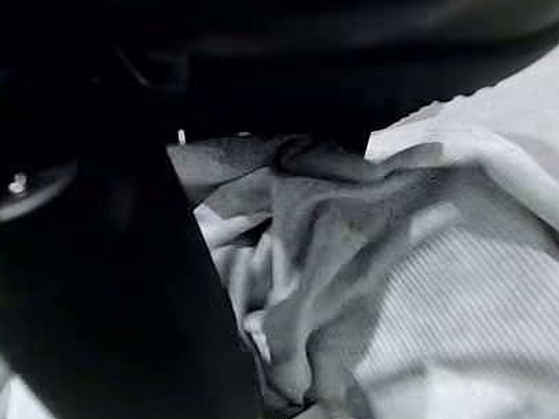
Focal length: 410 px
- pixel column 139, row 382 z-depth: 2.8 inches.
- Euclidean pixel column 357, row 69–pixel column 139, row 382: 2.5 inches.
- measured depth of pixel column 55, row 378: 2.7 inches.
- pixel column 462, row 51 depth from viewpoint: 2.6 inches.
- Euclidean distance pixel column 462, row 51 to pixel column 4, row 313: 3.2 inches.
- range to pixel column 191, row 378: 3.0 inches.
- depth reading for pixel column 4, row 313: 2.4 inches.
